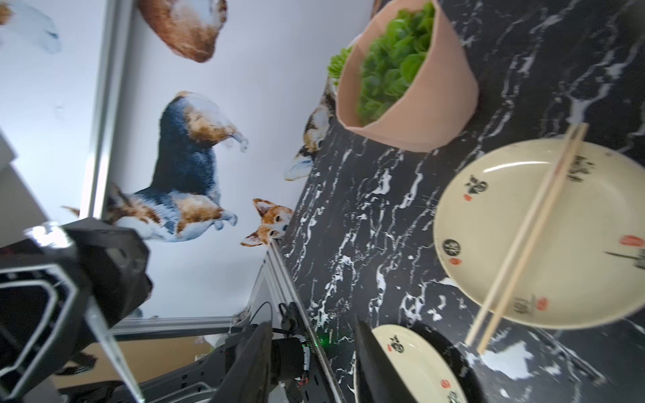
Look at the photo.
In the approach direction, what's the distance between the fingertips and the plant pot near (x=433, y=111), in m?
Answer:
0.180 m
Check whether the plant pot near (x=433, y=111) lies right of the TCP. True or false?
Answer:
true
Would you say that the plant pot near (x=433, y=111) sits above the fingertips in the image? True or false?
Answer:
true
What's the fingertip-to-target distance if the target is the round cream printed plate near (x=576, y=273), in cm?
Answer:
21.9 cm
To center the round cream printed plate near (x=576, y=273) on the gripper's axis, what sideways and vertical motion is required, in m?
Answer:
0.203 m right, then 0.035 m down
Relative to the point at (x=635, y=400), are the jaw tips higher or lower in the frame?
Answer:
higher
